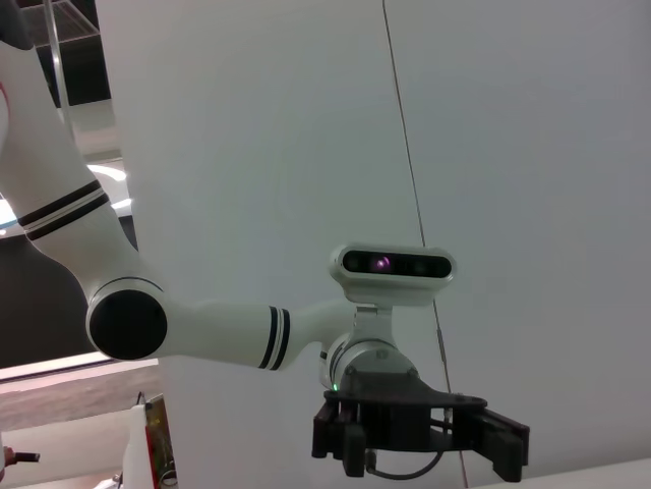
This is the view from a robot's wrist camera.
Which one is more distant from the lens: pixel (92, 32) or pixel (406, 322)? Pixel (92, 32)
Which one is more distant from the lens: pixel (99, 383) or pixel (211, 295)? Pixel (99, 383)
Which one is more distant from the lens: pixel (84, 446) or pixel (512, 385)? Pixel (84, 446)
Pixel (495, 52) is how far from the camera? 85.7 cm
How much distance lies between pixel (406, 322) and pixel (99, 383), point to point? 420.2 cm
